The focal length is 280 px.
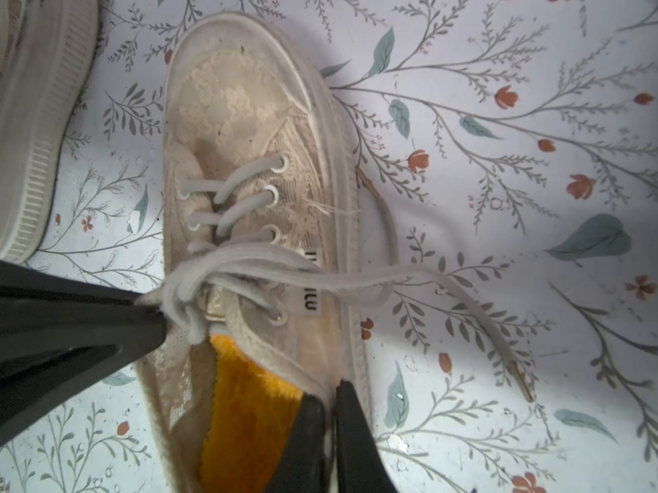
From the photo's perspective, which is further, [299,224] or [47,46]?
[47,46]

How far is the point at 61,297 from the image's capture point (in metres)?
0.082

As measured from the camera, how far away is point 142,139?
21.0 cm

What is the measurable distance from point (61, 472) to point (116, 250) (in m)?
0.157

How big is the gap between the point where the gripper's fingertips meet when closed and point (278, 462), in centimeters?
3.6

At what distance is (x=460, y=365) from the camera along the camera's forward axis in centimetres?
14.4

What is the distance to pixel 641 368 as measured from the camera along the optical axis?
12.5 cm

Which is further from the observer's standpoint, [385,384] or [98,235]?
[98,235]

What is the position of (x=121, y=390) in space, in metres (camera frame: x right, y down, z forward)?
(-0.148, 0.095, 0.198)

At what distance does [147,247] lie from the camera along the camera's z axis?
201mm

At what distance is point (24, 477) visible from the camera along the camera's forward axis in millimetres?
216

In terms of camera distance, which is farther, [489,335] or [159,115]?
[159,115]

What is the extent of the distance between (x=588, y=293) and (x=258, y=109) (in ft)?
0.594

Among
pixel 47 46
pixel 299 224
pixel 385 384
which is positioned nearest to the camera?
pixel 299 224

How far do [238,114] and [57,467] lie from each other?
0.901 feet

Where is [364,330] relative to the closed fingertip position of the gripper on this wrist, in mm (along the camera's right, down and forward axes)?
(19, -5, 61)

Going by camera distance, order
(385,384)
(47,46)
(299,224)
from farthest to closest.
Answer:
(47,46)
(385,384)
(299,224)

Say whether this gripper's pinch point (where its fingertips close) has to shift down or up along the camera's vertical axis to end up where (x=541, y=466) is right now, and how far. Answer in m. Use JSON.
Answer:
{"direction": "down", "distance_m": 0.048}

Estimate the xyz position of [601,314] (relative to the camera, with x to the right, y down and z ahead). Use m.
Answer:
(0.128, 0.030, 0.130)

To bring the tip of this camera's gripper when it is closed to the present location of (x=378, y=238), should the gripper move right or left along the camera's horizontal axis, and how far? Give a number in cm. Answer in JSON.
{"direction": "right", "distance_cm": 2.7}

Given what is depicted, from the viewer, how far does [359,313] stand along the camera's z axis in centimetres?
15.4

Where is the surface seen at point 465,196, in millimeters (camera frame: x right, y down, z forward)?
(74, -25, 148)

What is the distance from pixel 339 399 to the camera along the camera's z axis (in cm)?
8.3

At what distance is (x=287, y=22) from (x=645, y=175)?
0.706 ft

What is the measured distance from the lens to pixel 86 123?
22.6cm

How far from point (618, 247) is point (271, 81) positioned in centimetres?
18.1

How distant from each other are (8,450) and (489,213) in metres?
0.385
